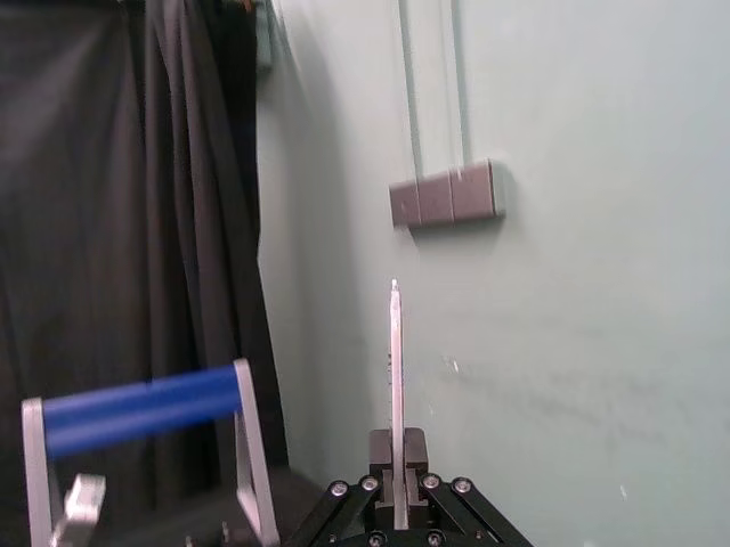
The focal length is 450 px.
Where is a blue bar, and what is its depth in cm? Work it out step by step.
Position in the image: (99, 418)
Endpoints: (135, 384), (146, 436)
Apparent span = √((146 - 135)² + (436 - 384)²) = 53 px
Real span ≈ 7.6 cm
Distance = focal length × real span / apparent span = 450 × 7.6 / 53 = 64.5 cm
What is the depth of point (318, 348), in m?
1.368
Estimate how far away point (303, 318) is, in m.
1.430
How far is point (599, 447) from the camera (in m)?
0.680
